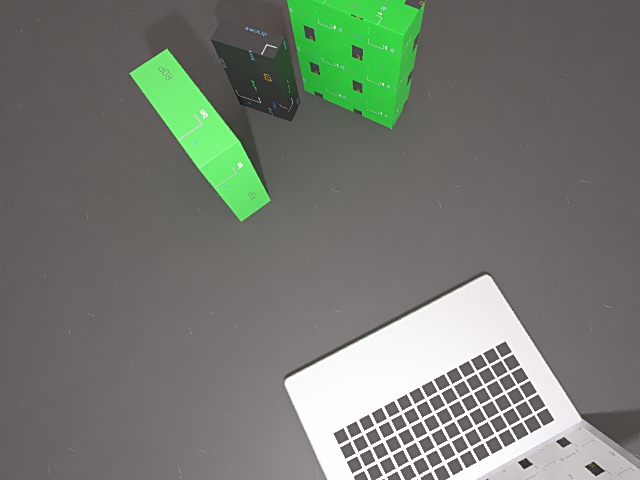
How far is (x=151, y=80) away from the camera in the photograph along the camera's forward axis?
1.805ft

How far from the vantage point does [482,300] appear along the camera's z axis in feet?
2.025

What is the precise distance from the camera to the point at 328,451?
1.904ft

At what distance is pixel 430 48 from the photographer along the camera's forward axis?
75.3cm

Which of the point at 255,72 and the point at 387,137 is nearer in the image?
the point at 255,72

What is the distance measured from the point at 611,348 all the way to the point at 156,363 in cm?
63.5

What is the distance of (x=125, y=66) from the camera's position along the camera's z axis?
2.619 feet

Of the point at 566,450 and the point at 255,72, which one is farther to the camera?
the point at 255,72

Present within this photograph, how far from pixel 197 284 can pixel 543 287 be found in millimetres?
505

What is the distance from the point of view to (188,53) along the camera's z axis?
2.606 ft

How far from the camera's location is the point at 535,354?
59.2cm

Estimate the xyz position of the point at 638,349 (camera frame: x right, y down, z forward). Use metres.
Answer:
(0.428, 0.147, 0.593)

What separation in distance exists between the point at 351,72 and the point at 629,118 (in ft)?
1.450

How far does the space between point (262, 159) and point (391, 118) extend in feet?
0.709

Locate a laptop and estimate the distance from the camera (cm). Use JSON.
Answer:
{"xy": [450, 402], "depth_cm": 58.3}

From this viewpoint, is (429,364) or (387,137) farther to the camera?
(387,137)

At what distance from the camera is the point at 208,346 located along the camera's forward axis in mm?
644

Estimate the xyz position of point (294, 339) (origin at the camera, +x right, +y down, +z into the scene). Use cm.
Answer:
(-3.7, 14.3, 63.6)
